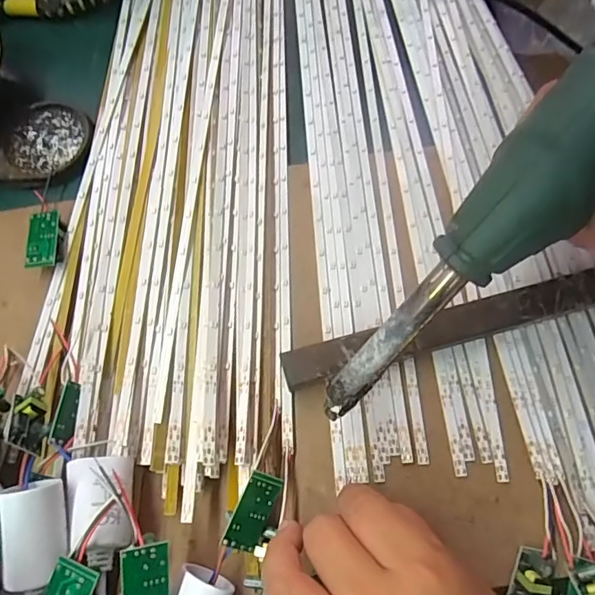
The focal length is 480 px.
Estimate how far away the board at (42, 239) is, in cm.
31.3
